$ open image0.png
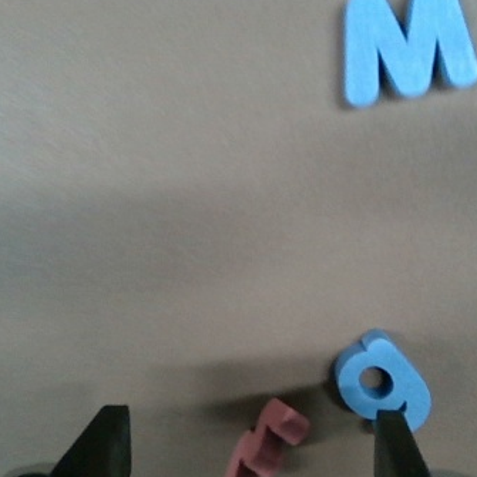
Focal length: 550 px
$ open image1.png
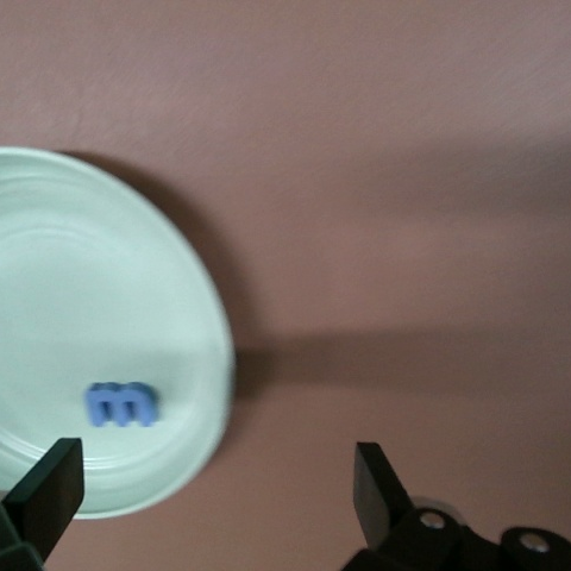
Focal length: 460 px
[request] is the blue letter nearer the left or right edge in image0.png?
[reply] right
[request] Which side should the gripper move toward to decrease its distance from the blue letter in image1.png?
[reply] left
